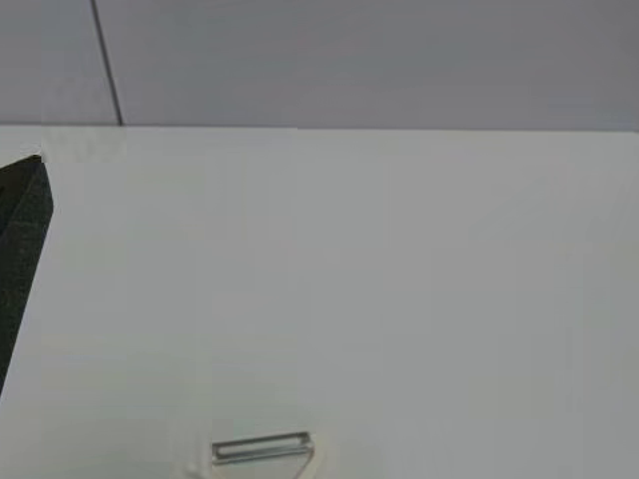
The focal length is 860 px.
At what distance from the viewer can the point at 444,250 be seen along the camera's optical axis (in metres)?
0.545

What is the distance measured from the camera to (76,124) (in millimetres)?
610

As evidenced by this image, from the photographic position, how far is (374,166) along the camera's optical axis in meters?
0.598

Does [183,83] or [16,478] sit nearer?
[16,478]

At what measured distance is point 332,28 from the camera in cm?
53.6

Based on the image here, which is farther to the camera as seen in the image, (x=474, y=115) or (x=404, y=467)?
(x=474, y=115)

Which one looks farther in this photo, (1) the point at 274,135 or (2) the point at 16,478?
(1) the point at 274,135

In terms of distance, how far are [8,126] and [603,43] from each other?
410mm

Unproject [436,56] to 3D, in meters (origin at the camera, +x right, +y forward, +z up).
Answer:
(0.075, 0.554, 0.118)

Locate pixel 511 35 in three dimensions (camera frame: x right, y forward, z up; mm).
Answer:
(120, 539, 128)

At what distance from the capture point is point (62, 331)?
498 mm

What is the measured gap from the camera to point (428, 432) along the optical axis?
452mm

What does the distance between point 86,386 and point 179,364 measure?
52mm

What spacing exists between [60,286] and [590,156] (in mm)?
370

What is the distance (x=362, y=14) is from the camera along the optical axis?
0.526m

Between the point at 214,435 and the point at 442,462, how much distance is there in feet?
0.388

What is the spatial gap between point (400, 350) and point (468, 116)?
0.189 meters

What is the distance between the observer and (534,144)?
615 mm

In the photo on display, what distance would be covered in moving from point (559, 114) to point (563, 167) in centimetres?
3.7

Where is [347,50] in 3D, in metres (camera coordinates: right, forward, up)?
(0.018, 0.550, 0.122)

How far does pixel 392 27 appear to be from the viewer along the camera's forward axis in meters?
0.534
